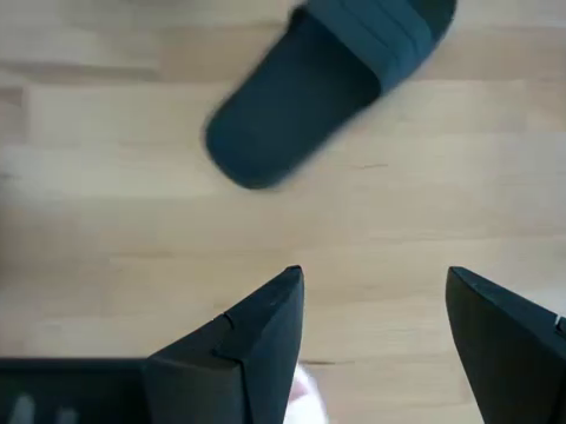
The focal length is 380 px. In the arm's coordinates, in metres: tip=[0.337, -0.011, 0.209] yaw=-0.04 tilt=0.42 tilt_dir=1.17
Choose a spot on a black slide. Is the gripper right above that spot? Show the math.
Black slide: at (354, 46)
Going straight down, the gripper lands at: (303, 248)
Gap right in the image ~ 0.031 m
Gap up in the image ~ 0.144 m
Image right, in the arm's axes = (cos(yaw), sin(yaw)) = (cos(-0.04), sin(-0.04)) = (0.999, -0.040)
Image up, in the arm's axes = (-sin(yaw), cos(yaw)) = (0.040, 0.999)
Move = gap right * image right + gap up * image up = 0.031 * (0.999, -0.040) + 0.144 * (0.040, 0.999) = (0.037, 0.143) m
New position = tip + move = (0.337, -0.011) + (0.037, 0.143) = (0.374, 0.132) m
Distance to move = sqrt(0.037**2 + 0.143**2) = 0.148 m
Lined up (within 0.02 m)? 0.148 >= 0.02, so no
